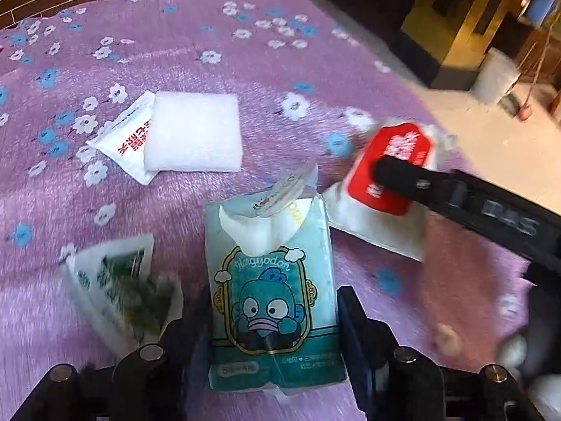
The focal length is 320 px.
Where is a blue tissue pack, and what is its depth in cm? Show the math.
Position in the image: (273, 293)
Endpoints: (209, 285), (333, 273)
Size in the image = √((333 - 209)² + (285 - 273)²) = 125 px
Physical size ≈ 4.4 cm
Distance = focal length × physical size / size in the image = 320 × 4.4 / 125 = 11.3 cm
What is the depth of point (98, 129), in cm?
23.3
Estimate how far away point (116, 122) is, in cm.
23.7
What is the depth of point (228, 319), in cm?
10.4
